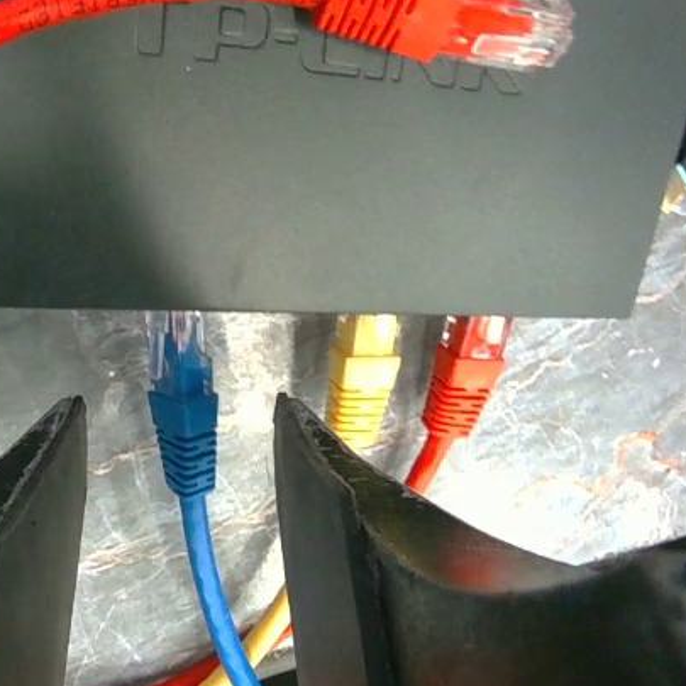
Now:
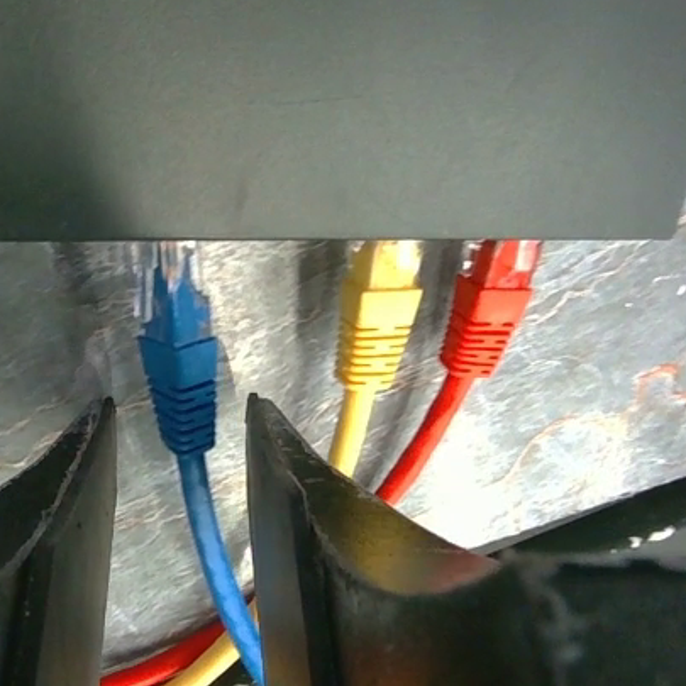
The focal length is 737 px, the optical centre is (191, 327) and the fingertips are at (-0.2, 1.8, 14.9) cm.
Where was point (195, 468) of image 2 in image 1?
[197, 510]
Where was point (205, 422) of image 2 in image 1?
[207, 468]
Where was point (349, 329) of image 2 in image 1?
[336, 390]
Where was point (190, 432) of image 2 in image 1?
[193, 477]
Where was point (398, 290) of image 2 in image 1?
[379, 357]
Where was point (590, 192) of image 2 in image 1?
[549, 276]
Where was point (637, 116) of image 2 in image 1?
[589, 212]
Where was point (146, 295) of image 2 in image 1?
[157, 355]
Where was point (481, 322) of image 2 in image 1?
[457, 388]
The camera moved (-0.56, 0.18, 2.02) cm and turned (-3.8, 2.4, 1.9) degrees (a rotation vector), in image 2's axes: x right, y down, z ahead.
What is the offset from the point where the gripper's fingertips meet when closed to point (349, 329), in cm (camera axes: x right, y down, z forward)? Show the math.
In image 1: (336, 390)
Lens distortion: small
Without the rotation = (336, 390) rotated by (3.8, -2.4, -1.9) degrees = (305, 336)
Parallax in x = 305 − 349 = -44 px
Pixels from centre = 305 − 191 = 114 px
Depth = (focal length × move right − pixels from centre × move ahead) / parallax = (737 × (-0.56) − 114 × 2.02) / (-44) = (-412.72 − 230.28) / (-44) = -643 / (-44) = 14.6 cm
Right of the camera = (x − centre x) × depth / focal length = (349 − 191) × 14.6 / 737 = 3.1 cm
Down from the camera = (y − centre y) × depth / focal length = (329 − 327) × 14.6 / 737 = 0.0 cm
Offset = (right, down, depth) − fingertips = (3.1, 0.0, 14.6) − (-0.2, 1.8, 14.9) = (3.3, -1.8, -0.3) cm
If I closed now, would that point be between the fingertips? maybe
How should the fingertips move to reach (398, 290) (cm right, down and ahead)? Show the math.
In image 1: (379, 357)
Lens distortion: small
Without the rotation = (379, 357) rotated by (3.8, -2.4, -1.9) degrees = (346, 302)
Parallax in x = 346 − 398 = -52 px
Pixels from centre = 346 − 191 = 155 px
Depth = (focal length × move right − pixels from centre × move ahead) / parallax = (737 × (-0.56) − 155 × 2.02) / (-52) = (-412.72 − 313.1) / (-52) = -725.82 / (-52) = 14.0 cm
Right of the camera = (x − centre x) × depth / focal length = (398 − 191) × 14.0 / 737 = 3.9 cm
Down from the camera = (y − centre y) × depth / focal length = (290 − 327) × 14.0 / 737 = -0.7 cm
Offset = (right, down, depth) − fingertips = (3.9, -0.7, 14.0) − (-0.2, 1.8, 14.9) = (4.1, -2.5, -0.9) cm
If I closed now, would that point be between the fingertips? no
